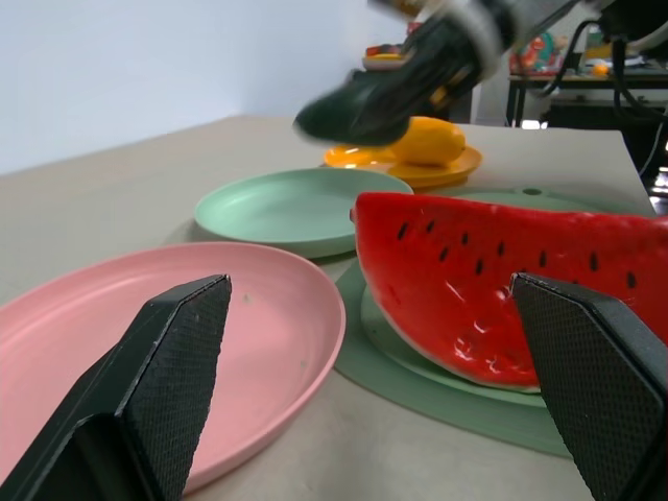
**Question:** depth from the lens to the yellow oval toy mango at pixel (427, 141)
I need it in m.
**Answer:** about 0.470 m

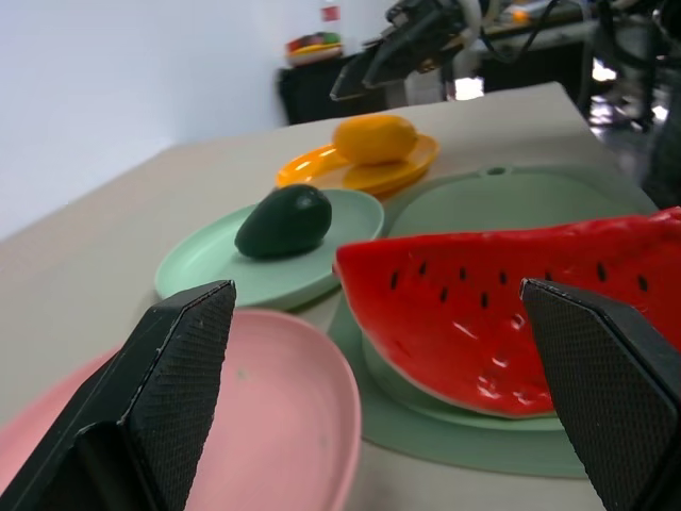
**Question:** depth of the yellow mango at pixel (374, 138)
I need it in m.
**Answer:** about 0.464 m

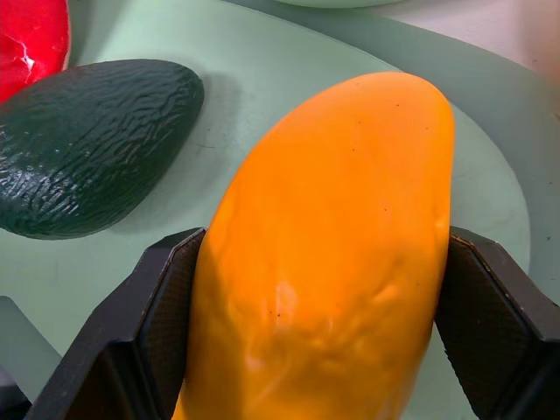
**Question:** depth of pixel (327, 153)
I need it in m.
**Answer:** about 0.073 m

